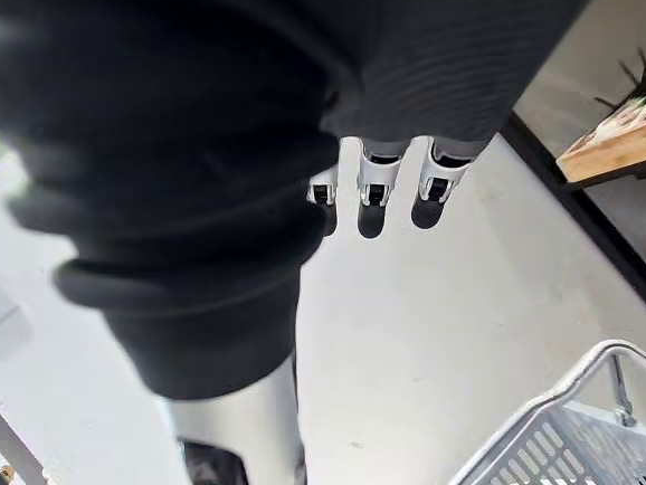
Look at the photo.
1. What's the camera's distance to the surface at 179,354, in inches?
2.8 in or so.
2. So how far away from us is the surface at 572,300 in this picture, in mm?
Around 693 mm.
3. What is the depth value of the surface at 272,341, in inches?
Estimated at 3.0 in.
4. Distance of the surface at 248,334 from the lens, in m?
0.072 m or so.
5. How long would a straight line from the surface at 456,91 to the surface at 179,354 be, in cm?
approx 8.2 cm
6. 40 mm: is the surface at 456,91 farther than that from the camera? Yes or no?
yes
